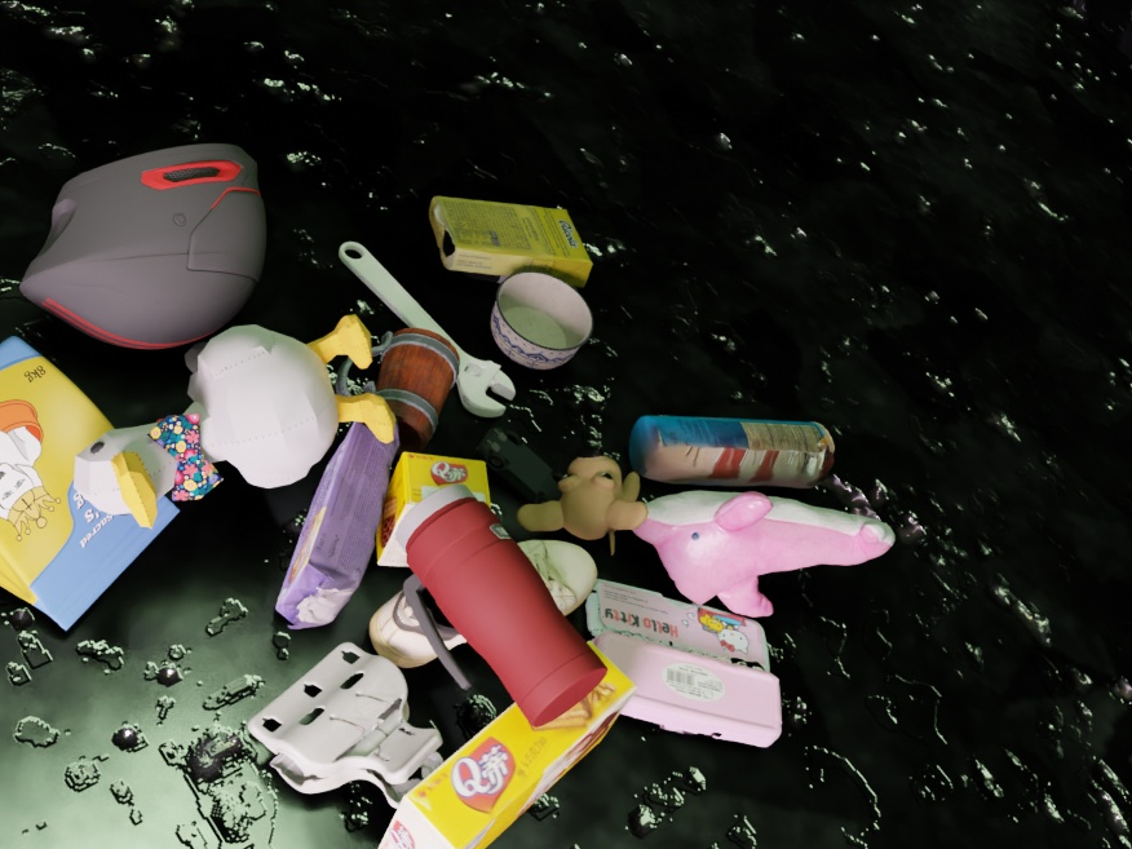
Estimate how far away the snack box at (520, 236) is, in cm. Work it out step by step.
Edge pixels: (432, 233), (586, 249)
Actual size parallel to the image plane: about 18.4 cm
Size in pixels = sqrt((586 - 432)^2 + (249 - 233)^2) = 155 px
Focal length: about 1190 px
Depth = focal length * actual size / size in pixels = 1190 * 18.4 / 155 = 141.3 cm
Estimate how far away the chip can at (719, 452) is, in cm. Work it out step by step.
Edge pixels: (629, 448), (833, 456)
Actual size parallel to the image plane: about 22.9 cm
Size in pixels = sqrt((833 - 629)^2 + (456 - 448)^2) = 204 px
Depth = focal length * actual size / size in pixels = 1190 * 22.9 / 204 = 133.6 cm
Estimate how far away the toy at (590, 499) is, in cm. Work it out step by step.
Edge pixels: (531, 532), (607, 456)
Actual size parallel to the image plane: about 10.8 cm
Size in pixels = sqrt((607 - 531)^2 + (532 - 456)^2) = 107 px
Depth = focal length * actual size / size in pixels = 1190 * 10.8 / 107 = 120.1 cm
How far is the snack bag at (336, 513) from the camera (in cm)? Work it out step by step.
Edge pixels: (365, 424), (293, 629)
Actual size parallel to the image plane: about 19.9 cm
Size in pixels = sqrt((365 - 293)^2 + (629 - 424)^2) = 217 px
Depth = focal length * actual size / size in pixels = 1190 * 19.9 / 217 = 109.1 cm
